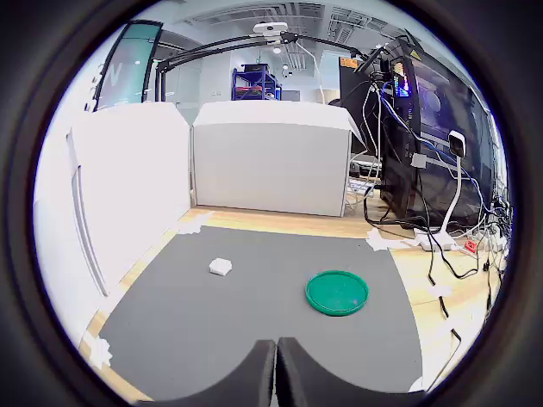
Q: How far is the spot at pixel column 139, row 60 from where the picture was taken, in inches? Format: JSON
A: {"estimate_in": 75.2}
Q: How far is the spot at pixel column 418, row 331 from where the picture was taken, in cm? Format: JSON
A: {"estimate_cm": 18.9}
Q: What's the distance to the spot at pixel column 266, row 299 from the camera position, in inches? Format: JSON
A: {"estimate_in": 11.1}
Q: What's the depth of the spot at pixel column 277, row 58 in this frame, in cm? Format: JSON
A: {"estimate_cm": 477.1}
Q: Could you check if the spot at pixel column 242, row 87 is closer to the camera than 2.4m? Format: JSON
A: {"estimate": false}
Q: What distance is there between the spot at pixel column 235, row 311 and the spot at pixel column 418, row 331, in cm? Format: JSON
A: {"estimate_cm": 23.7}
